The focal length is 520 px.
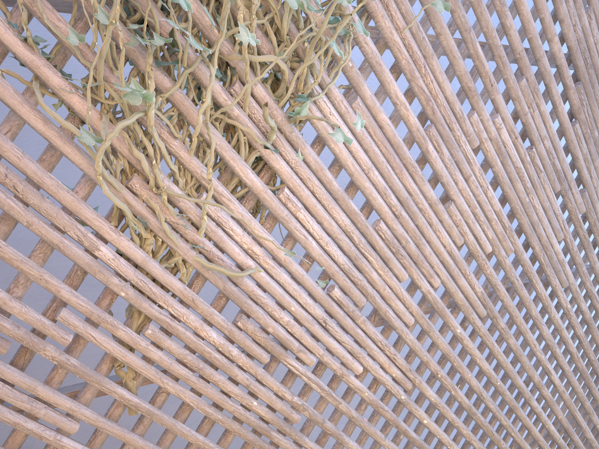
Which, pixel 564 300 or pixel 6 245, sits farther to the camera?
pixel 564 300

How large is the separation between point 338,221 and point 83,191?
649 mm

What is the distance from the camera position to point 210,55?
1331 mm

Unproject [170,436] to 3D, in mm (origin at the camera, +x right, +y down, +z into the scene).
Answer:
(-335, 511, 1248)

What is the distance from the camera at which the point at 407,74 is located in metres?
1.68

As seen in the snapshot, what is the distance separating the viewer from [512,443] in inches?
85.9

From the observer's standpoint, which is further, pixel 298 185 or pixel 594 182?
pixel 594 182

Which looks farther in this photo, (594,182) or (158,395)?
(594,182)

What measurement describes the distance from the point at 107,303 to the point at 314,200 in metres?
0.59

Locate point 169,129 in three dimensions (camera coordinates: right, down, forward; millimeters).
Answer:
(-274, -183, 1255)

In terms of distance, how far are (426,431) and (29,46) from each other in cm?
324

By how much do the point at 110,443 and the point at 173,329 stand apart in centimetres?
162

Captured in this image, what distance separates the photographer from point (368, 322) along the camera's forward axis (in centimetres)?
157

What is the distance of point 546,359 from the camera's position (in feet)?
7.08

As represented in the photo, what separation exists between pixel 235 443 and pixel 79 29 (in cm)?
219

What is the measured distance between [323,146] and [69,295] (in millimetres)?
786

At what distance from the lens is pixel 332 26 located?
4.90 ft

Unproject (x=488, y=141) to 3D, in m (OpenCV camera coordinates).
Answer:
(0.59, -0.24, 1.87)

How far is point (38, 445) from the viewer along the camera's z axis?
2.29m

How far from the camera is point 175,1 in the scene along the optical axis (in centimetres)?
117

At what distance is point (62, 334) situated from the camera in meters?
1.07

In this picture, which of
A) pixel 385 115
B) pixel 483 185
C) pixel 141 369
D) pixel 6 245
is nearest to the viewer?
pixel 6 245

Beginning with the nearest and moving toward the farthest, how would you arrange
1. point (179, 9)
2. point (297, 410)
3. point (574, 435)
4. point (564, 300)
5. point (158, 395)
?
point (158, 395)
point (179, 9)
point (297, 410)
point (564, 300)
point (574, 435)
